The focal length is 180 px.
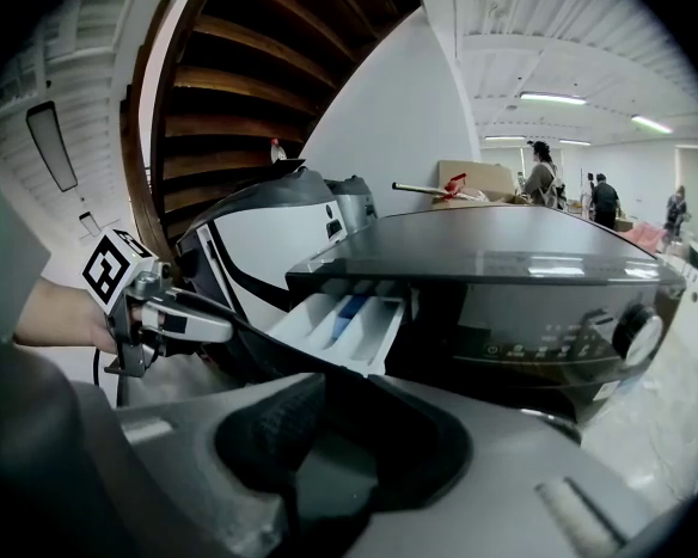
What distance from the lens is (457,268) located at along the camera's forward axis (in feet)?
0.52

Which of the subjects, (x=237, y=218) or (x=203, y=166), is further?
(x=203, y=166)

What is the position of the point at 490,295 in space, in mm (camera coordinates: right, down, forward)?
(129, 14, 140)

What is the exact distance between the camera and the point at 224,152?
3.419ft

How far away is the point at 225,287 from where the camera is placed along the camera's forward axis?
0.57m

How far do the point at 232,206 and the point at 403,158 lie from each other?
1.40m

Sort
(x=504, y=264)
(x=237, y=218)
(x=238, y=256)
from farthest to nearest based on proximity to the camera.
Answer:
(x=238, y=256), (x=237, y=218), (x=504, y=264)

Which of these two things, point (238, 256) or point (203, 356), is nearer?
point (238, 256)

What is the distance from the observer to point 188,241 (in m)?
0.54

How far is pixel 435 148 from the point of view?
117.9 cm

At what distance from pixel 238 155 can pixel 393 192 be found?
1.33m

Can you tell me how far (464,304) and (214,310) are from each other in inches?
10.62

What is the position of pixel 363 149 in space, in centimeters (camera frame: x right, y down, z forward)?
(13.2, -111.7, 137.4)

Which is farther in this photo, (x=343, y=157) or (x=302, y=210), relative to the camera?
(x=343, y=157)

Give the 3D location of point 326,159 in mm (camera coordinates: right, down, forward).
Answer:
(-203, -1126, 1518)

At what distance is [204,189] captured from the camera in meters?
1.14

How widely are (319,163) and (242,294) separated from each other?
5.035 ft

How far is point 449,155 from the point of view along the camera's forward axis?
3.826 feet

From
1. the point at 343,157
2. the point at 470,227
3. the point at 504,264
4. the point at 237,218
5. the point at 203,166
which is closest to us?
the point at 504,264

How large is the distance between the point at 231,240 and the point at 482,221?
650mm

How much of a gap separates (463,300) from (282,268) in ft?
1.58

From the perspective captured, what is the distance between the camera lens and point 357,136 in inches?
52.30

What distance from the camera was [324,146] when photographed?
1459 millimetres
